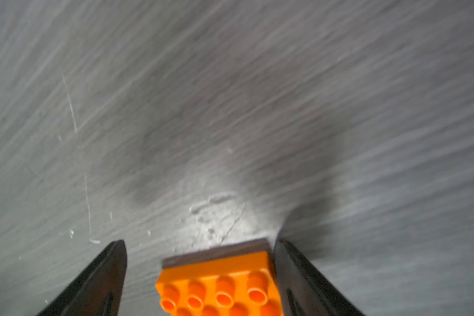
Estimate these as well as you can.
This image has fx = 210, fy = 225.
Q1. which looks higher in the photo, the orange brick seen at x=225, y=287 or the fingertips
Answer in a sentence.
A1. The fingertips are higher in the photo.

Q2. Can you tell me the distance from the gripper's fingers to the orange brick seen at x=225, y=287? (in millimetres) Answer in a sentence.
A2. The orange brick seen at x=225, y=287 sits 18mm from the gripper's fingertips.

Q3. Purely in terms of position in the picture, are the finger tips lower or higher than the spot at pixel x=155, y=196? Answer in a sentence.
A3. The finger tips are lower in the picture.

